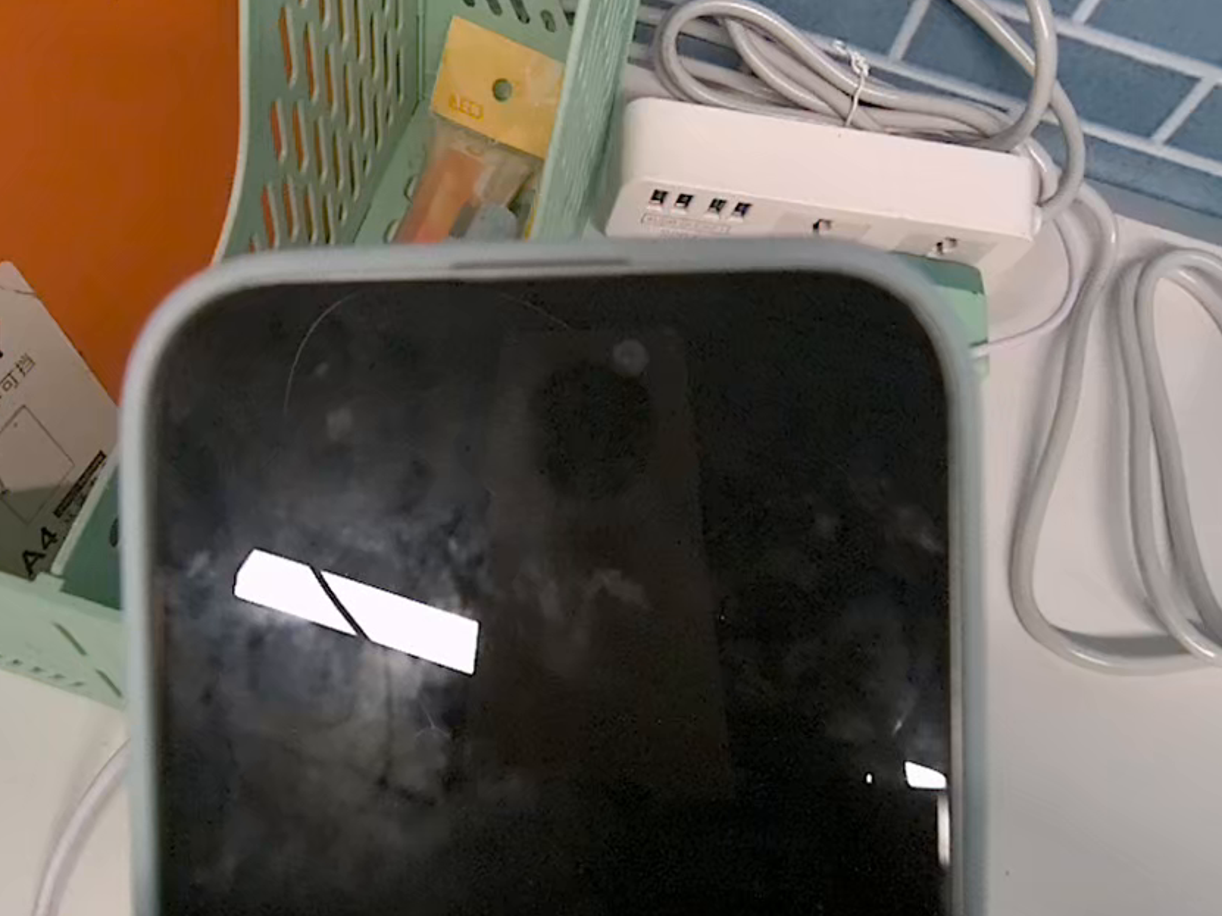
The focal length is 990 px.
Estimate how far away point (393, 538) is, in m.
0.080
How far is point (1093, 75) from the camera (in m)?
0.435
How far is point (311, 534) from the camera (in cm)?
8.0
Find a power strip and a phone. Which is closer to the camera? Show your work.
Power strip: pixel (722, 172), depth ≈ 35.5 cm
Phone: pixel (418, 441), depth ≈ 8.0 cm
Compare the depths: 8.0 < 35.5
Closer to the camera: phone
